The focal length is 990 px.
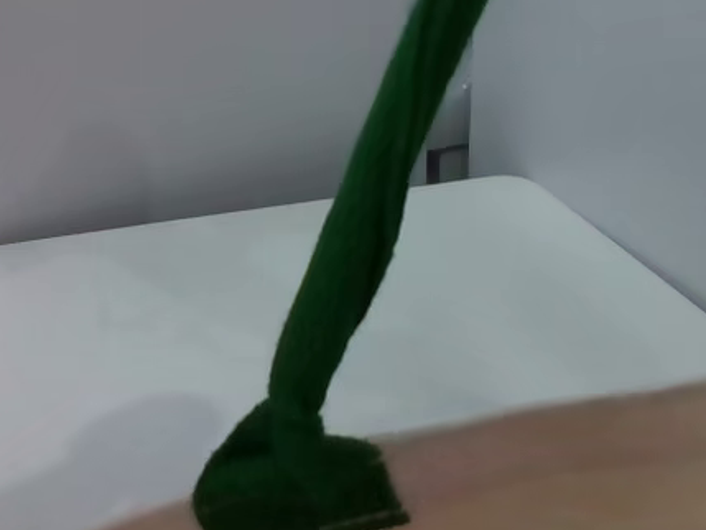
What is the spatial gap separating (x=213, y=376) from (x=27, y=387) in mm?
113

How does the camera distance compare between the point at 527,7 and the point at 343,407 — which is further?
the point at 527,7

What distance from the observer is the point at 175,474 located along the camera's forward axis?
0.513 metres

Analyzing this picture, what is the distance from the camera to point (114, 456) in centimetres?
52.9

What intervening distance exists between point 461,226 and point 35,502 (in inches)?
15.66

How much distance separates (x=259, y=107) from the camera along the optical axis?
860mm

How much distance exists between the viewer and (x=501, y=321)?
25.05 inches

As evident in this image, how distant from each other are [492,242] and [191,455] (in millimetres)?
312

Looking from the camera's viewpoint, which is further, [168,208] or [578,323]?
[168,208]

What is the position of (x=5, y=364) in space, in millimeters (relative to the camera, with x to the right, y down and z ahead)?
(-218, 63, 619)

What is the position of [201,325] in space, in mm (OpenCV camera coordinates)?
(-100, 40, 656)

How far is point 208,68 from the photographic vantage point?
0.828m

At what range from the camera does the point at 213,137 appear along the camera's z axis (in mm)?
856

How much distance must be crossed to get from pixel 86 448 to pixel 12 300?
200 mm

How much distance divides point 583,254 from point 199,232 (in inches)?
11.63

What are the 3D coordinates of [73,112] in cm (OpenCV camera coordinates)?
(-22.7, -12.4, 80.1)

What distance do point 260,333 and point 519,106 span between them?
0.350 meters

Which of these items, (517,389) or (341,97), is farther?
(341,97)

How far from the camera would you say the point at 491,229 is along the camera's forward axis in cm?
76.8

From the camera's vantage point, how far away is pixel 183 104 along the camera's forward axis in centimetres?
83.3

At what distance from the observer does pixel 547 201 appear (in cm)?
81.3
